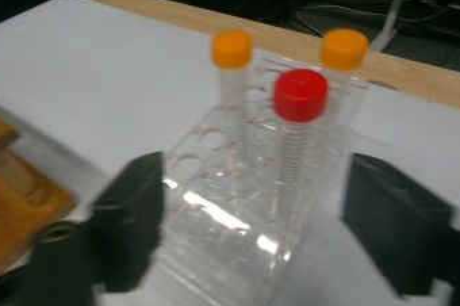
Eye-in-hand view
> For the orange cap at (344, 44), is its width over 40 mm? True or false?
False
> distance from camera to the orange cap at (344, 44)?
The camera is 137 mm from the orange cap at (344, 44).
